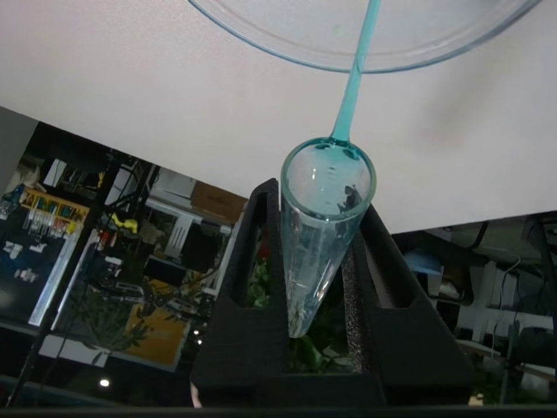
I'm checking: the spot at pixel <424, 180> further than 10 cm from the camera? yes
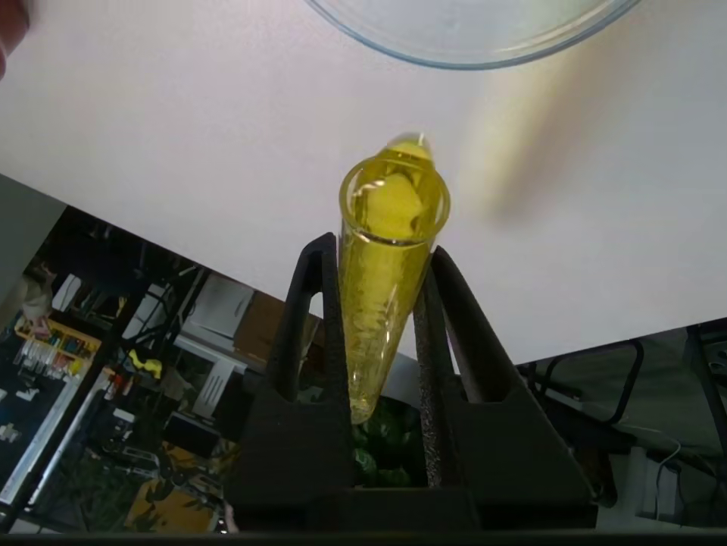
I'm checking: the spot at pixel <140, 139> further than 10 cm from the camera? yes
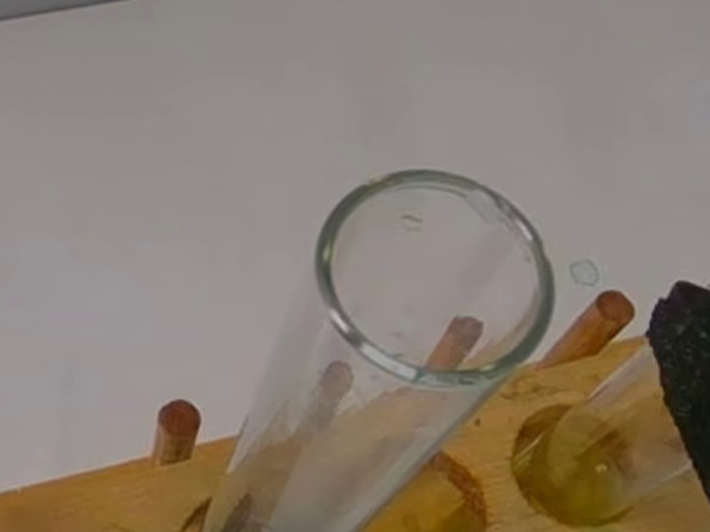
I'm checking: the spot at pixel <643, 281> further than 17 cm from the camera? yes
